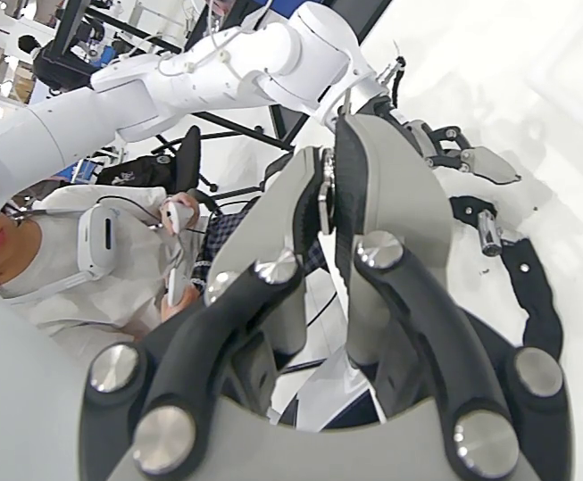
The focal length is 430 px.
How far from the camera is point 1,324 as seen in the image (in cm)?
40.2

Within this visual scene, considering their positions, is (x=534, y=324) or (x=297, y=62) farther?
(x=297, y=62)

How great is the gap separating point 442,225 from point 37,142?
0.546 metres

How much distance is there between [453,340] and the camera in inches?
2.91

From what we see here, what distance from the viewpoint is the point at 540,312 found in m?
0.371

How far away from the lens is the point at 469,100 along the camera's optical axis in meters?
0.492

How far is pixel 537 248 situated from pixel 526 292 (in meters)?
0.047

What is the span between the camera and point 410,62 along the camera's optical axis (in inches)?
23.60

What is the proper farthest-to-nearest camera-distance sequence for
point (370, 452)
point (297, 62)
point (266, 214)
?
point (297, 62)
point (266, 214)
point (370, 452)

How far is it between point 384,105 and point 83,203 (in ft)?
2.975

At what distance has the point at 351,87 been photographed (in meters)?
0.399

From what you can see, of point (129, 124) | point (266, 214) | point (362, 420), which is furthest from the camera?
point (362, 420)

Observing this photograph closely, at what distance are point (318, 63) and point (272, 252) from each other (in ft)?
1.198

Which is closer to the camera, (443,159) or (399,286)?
(399,286)

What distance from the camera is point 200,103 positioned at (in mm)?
510

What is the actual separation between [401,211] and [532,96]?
1.383 ft

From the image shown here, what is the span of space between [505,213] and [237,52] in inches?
13.22

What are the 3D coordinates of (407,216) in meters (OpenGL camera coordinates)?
(0.026, 0.006, -0.098)

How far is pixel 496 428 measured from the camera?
0.206ft

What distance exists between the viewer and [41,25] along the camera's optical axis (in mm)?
5125

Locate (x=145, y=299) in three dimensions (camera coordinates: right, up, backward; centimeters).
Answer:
(-33.1, -12.4, -105.0)

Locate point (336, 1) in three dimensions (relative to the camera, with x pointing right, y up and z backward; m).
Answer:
(0.127, 0.774, -1.258)

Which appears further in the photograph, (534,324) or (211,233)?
(211,233)
